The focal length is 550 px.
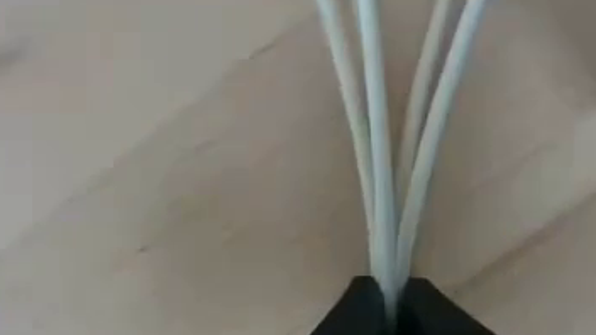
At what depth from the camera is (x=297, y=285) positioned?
117mm

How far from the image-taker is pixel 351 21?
112 millimetres

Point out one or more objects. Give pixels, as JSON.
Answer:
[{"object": "thin white cable", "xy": [385, 151]}]

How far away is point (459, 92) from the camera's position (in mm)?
110

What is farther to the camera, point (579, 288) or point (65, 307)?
point (65, 307)

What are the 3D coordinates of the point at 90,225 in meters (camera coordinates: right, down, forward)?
(-0.046, 0.013, 0.125)

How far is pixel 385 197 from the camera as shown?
11.1 centimetres

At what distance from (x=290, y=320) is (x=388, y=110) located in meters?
0.050

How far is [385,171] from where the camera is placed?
0.362 feet

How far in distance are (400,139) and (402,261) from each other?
0.025m

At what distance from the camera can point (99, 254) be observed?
0.125 meters

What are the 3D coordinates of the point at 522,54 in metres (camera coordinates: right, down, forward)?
(0.044, -0.022, 0.107)

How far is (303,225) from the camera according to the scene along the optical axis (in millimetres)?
116

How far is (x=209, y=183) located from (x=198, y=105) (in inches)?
0.65

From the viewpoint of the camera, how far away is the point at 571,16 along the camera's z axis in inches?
4.12

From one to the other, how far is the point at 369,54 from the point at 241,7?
28mm
